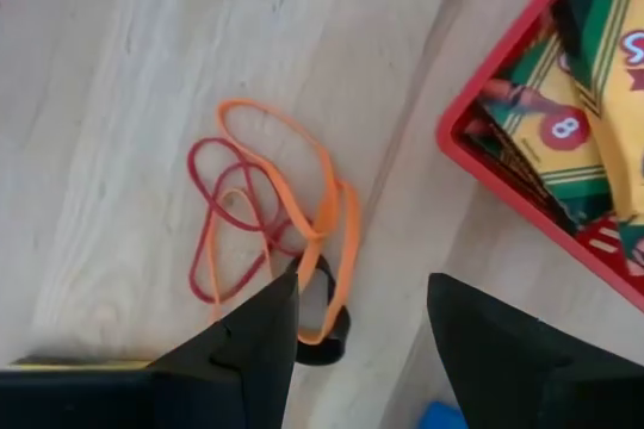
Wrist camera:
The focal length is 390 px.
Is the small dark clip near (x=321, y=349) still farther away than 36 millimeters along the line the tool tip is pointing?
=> yes
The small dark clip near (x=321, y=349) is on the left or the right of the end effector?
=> left
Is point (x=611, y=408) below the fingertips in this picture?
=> yes
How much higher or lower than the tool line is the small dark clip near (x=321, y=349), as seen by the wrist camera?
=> 66 millimeters down
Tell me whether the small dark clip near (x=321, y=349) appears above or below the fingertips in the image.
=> below
